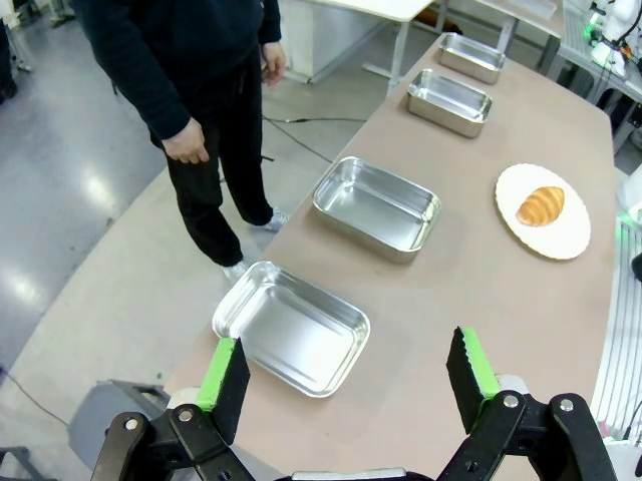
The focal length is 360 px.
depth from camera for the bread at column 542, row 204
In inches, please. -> About 22.9 in
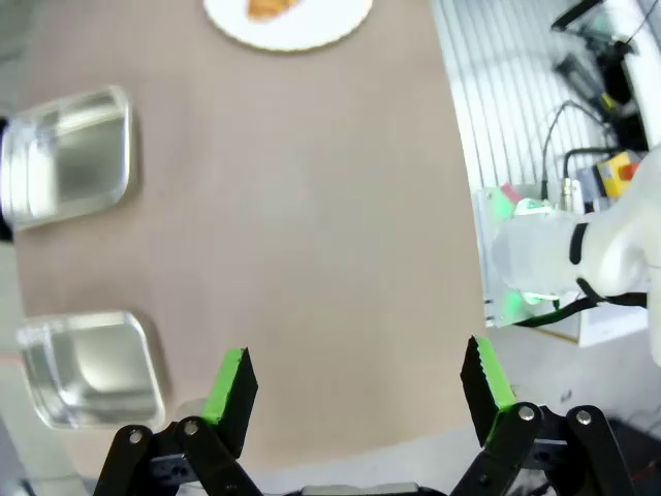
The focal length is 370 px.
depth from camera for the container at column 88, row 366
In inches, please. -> About 15.0 in
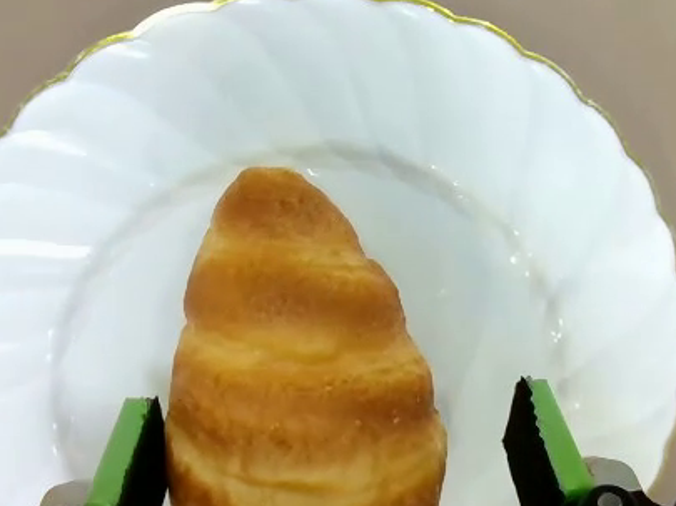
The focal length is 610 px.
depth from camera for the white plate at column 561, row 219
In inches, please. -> About 6.1 in
